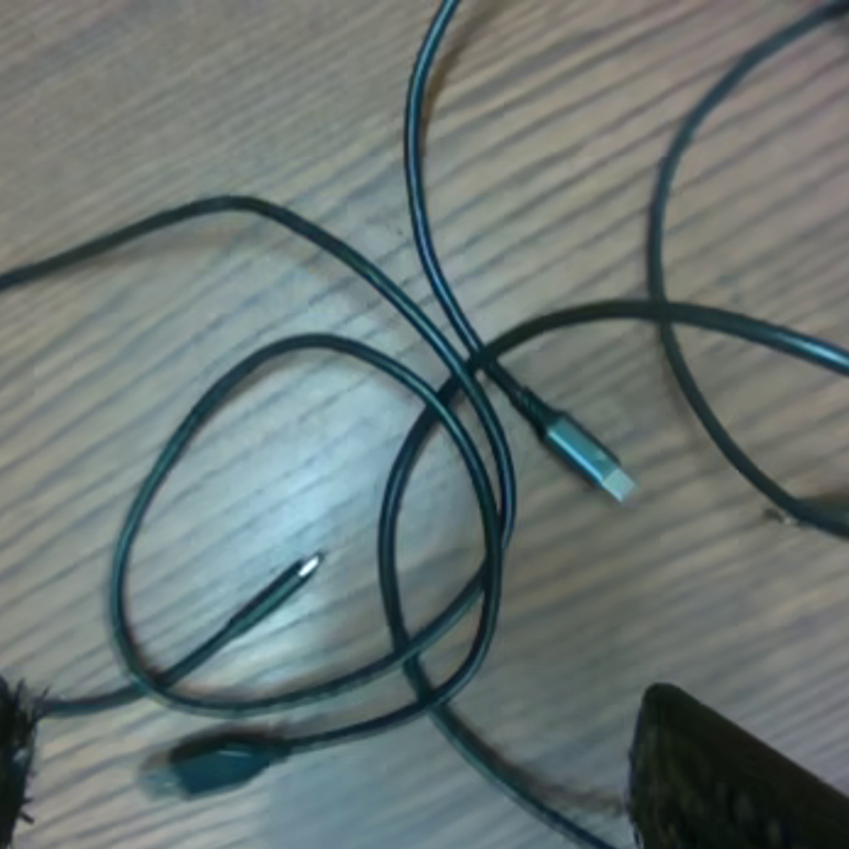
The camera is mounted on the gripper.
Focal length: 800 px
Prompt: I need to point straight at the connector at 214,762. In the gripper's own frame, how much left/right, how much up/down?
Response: 4.0 cm left, 12.3 cm down

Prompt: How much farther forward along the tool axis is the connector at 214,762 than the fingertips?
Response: Roughly 11.0 cm

